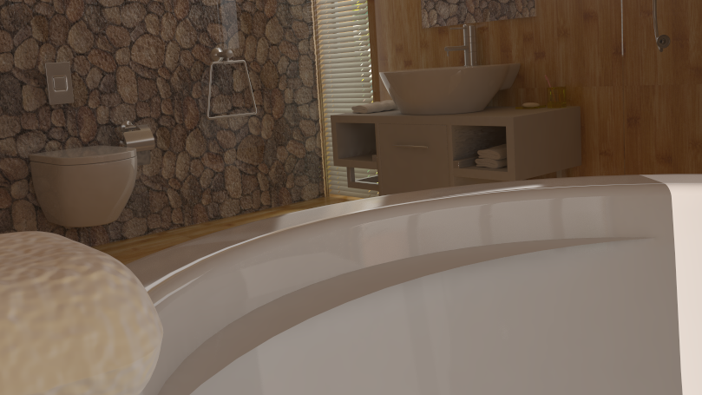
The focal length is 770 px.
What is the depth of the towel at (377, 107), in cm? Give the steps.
Opposite edges: (351, 110), (395, 104)
Actual size ≈ 23.1 cm
Size in pixels = √((395 − 351)² + (110 − 104)²) = 44 px
Depth = focal length × actual size ÷ size in pixels = 770 × 23.1 ÷ 44 = 404.2 cm
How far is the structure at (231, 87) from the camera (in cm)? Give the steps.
Opposite edges: (228, 47), (228, 118)
Actual size ≈ 39.1 cm
Size in pixels = 118 − 47 = 71 px
Depth = focal length × actual size ÷ size in pixels = 770 × 39.1 ÷ 71 = 424.0 cm
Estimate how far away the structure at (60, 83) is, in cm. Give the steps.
Opposite edges: (57, 62), (61, 104)
Actual size ≈ 20.4 cm
Size in pixels = √((61 − 57)² + (104 − 62)²) = 42 px
Depth = focal length × actual size ÷ size in pixels = 770 × 20.4 ÷ 42 = 374.0 cm
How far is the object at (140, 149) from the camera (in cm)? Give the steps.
Opposite edges: (121, 142), (153, 142)
Actual size ≈ 16.2 cm
Size in pixels = 153 − 121 = 32 px
Depth = focal length × actual size ÷ size in pixels = 770 × 16.2 ÷ 32 = 389.8 cm
